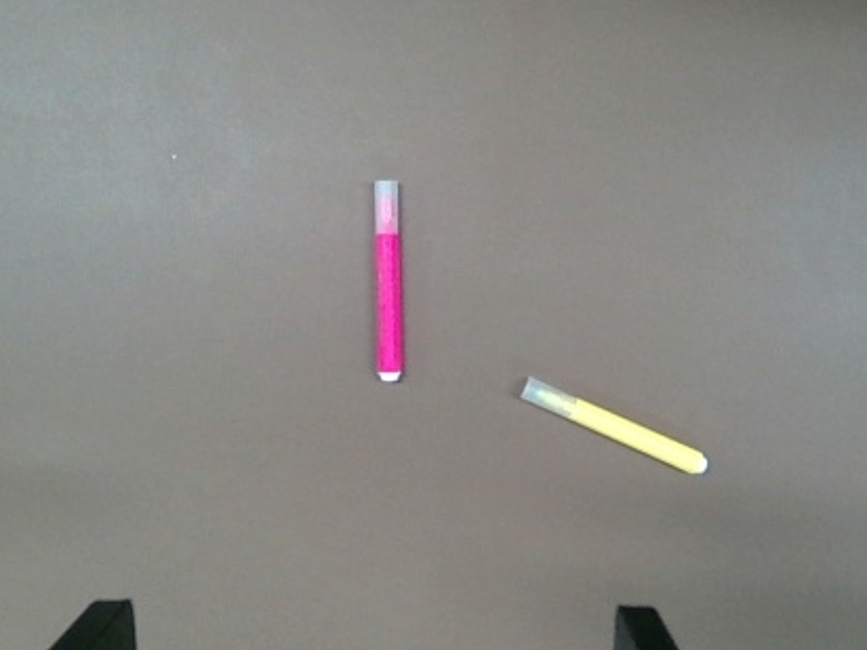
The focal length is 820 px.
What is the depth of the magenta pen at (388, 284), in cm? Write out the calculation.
Physical size ~ 13.3 cm
Opposite edges: (385, 181), (391, 381)
Apparent size = sqrt((391 - 385)**2 + (381 - 181)**2) = 200 px
Distance = focal length * physical size / apparent size = 820 * 13.3 / 200 = 54.5 cm
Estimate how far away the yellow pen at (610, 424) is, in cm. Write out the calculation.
Physical size ~ 13.5 cm
Opposite edges: (524, 386), (706, 468)
Apparent size = sqrt((706 - 524)**2 + (468 - 386)**2) = 200 px
Distance = focal length * physical size / apparent size = 820 * 13.5 / 200 = 55.4 cm
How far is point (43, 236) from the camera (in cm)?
55.6
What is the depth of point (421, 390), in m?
0.557
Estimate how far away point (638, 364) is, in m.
0.552
